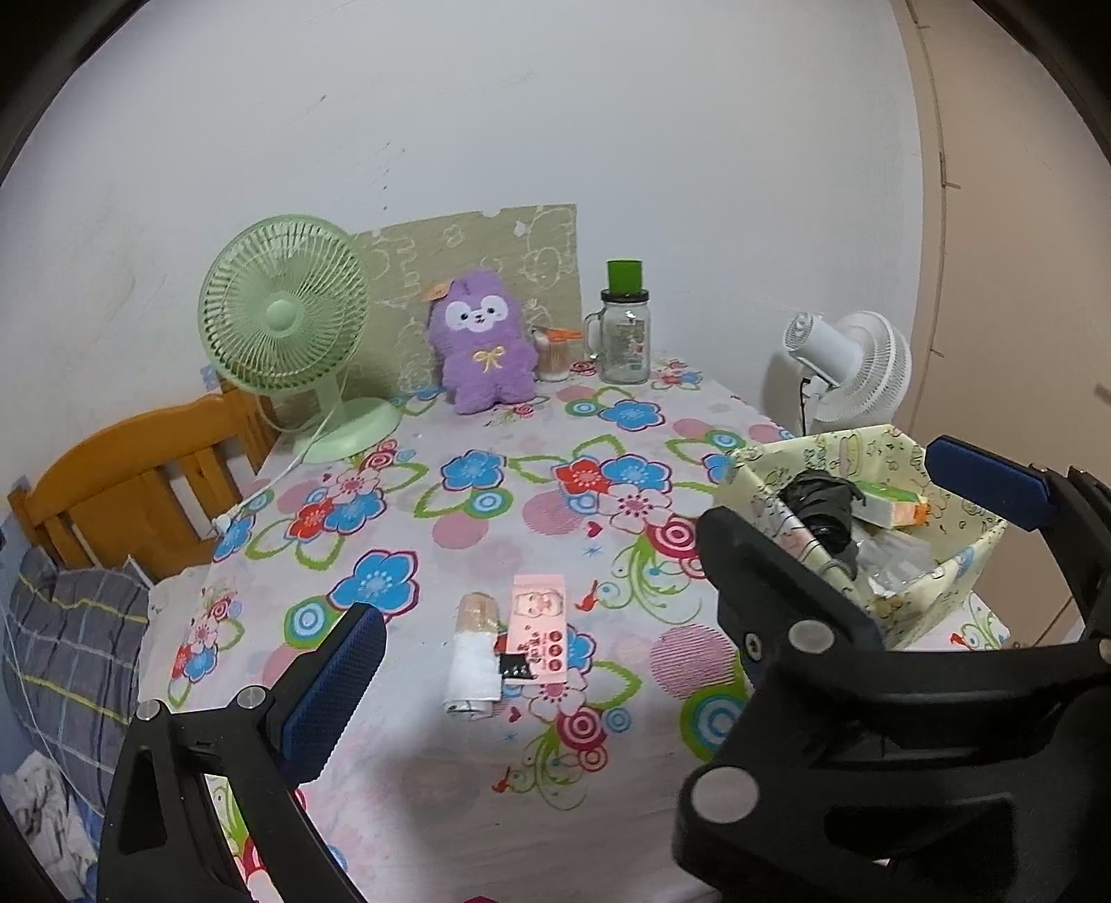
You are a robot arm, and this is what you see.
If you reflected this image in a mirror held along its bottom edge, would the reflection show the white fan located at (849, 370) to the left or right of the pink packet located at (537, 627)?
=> Right
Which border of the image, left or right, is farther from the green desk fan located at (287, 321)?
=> Right
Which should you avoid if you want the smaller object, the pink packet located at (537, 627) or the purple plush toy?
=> The purple plush toy
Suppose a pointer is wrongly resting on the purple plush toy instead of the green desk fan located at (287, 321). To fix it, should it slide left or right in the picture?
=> Left
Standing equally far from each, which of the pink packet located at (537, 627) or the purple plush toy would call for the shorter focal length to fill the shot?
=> The purple plush toy
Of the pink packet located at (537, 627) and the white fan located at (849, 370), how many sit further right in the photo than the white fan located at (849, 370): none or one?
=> None
